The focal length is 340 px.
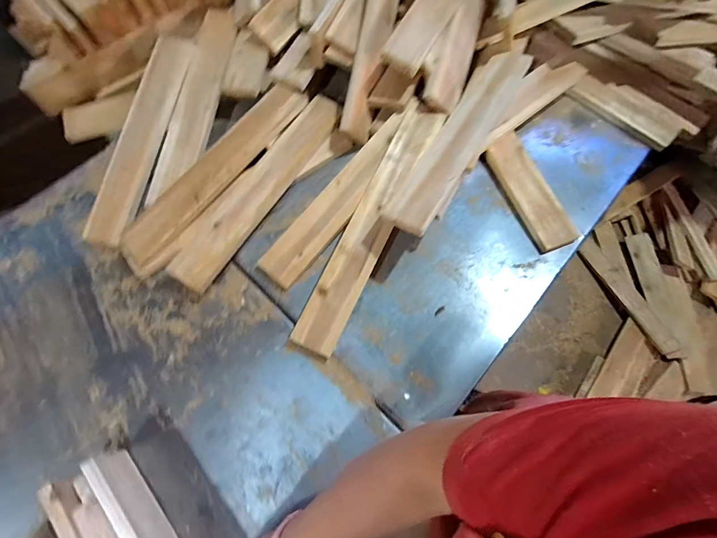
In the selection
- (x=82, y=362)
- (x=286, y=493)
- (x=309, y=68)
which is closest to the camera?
(x=286, y=493)

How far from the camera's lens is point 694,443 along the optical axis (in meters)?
0.135

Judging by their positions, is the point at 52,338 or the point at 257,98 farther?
the point at 257,98

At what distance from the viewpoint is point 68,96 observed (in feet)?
2.645

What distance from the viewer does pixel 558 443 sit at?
7.44 inches

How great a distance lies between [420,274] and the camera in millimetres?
665

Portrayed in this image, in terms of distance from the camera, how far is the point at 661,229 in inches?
61.05

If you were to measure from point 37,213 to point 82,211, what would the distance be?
103 millimetres

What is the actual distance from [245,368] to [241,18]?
0.808 metres

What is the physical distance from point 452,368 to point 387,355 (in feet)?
0.383

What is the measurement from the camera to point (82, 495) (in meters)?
0.471

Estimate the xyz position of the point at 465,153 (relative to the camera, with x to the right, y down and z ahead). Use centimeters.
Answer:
(20.3, -22.0, 64.1)

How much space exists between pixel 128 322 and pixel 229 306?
7.43 inches

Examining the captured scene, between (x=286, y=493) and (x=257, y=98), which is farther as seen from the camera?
(x=257, y=98)

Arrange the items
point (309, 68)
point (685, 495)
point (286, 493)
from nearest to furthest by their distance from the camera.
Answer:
point (685, 495) → point (286, 493) → point (309, 68)

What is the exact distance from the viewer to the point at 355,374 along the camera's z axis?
598mm

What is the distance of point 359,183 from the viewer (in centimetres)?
68.2

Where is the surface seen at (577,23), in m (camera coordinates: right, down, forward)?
(0.489, -0.549, 0.748)

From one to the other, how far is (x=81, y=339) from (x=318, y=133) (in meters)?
0.615

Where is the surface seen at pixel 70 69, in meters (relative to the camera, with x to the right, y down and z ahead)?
(-0.685, -0.473, 0.795)

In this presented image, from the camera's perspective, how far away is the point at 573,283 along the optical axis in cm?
152.7

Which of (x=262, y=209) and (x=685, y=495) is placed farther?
(x=262, y=209)

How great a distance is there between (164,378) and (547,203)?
0.823 m
